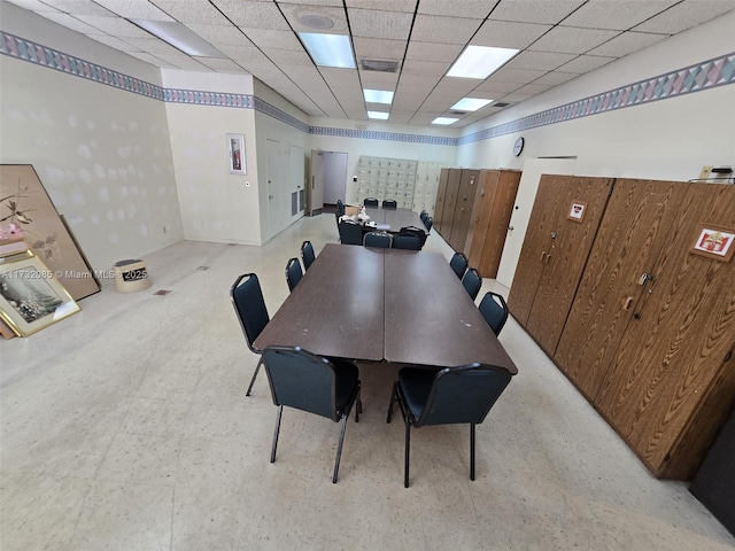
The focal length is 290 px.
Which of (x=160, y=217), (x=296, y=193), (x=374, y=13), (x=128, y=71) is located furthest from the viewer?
(x=296, y=193)

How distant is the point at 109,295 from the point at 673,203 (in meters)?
5.15

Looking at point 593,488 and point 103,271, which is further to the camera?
point 103,271

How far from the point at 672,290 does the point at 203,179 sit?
6171mm

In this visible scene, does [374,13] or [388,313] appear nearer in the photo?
[388,313]

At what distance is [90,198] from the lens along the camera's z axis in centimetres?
362

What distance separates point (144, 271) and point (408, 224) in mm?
3954

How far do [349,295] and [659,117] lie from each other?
9.98 ft

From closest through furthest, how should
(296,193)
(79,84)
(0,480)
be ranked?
1. (0,480)
2. (79,84)
3. (296,193)

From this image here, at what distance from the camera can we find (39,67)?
9.64ft

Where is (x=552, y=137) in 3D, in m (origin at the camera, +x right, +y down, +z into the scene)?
(2.57, -1.92, 4.04)

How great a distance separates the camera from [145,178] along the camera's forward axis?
14.8 ft

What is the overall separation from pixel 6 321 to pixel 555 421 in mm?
4525

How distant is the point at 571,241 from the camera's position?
2.66 meters

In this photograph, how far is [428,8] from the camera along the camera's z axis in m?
2.29

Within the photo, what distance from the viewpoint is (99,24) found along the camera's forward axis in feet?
9.95

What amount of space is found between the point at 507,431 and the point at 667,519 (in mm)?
820

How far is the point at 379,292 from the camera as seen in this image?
229 centimetres

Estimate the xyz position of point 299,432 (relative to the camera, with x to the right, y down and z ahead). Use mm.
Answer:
(-444, 1019, 1889)

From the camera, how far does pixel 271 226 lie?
6117mm

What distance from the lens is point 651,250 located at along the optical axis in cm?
190

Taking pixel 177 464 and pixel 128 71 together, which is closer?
pixel 177 464

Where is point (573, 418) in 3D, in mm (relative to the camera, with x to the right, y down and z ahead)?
(1533, 1064, 2162)
